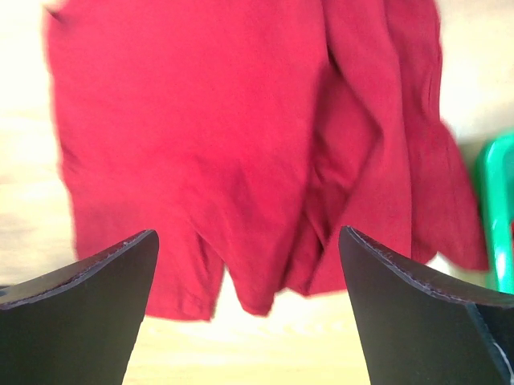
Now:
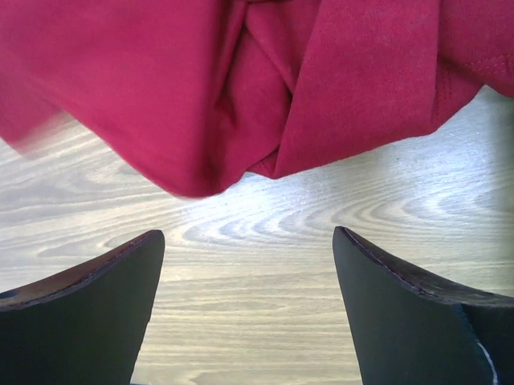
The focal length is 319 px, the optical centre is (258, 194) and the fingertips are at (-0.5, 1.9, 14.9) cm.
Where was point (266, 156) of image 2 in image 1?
[303, 284]
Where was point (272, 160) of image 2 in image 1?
[305, 283]
